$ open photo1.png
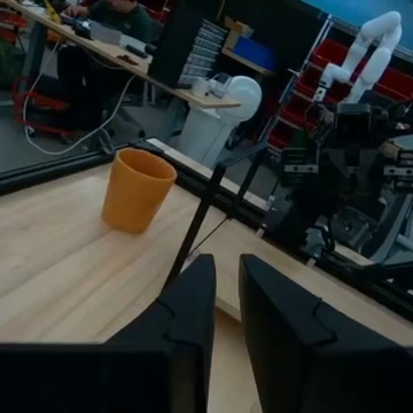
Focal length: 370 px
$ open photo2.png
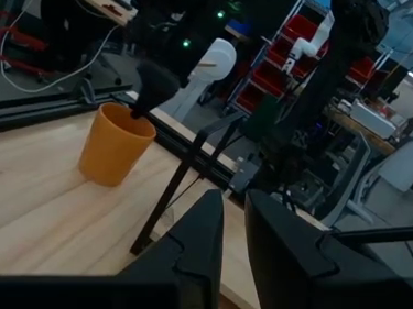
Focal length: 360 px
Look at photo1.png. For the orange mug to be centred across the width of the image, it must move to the right.
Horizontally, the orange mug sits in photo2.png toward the left.
